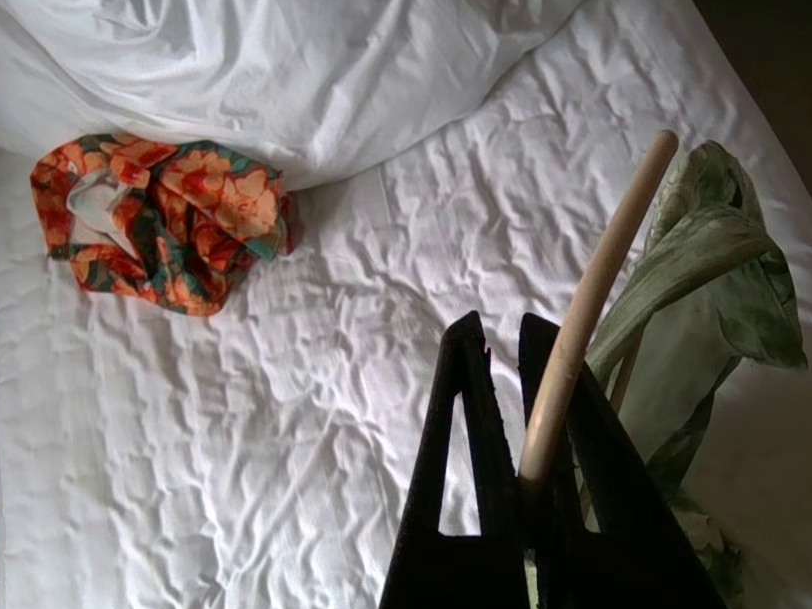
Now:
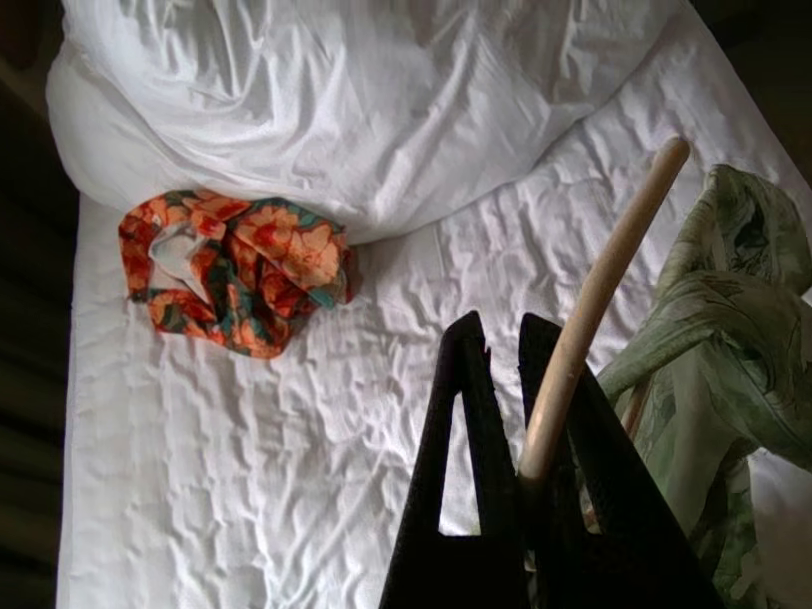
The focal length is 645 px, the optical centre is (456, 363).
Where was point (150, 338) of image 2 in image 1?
[75, 298]
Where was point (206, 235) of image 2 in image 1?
[129, 184]
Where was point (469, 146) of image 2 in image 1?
[413, 81]
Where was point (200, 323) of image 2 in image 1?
[129, 280]
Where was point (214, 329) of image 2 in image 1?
[145, 286]
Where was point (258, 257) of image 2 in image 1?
[188, 207]
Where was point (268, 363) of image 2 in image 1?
[206, 321]
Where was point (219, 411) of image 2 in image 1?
[156, 374]
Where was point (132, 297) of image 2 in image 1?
[52, 254]
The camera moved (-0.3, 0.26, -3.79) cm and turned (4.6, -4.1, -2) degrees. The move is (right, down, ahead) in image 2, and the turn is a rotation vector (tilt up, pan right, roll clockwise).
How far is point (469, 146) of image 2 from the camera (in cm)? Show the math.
Same point in image 1: (413, 81)
Lens distortion: small
Without the rotation = (413, 81) rotated by (-4.6, 4.1, 2) degrees = (469, 141)
Parallax in y = 141 - 146 = -5 px, too small to triangulate
Depth by eye ≈ 88.4 cm
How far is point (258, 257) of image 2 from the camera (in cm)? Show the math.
Same point in image 1: (188, 207)
Lens distortion: small
Without the rotation = (188, 207) rotated by (-4.6, 4.1, 2) degrees = (249, 256)
Parallax in x = 249 - 258 = -9 px, too small to triangulate
Depth by eye ≈ 92.4 cm
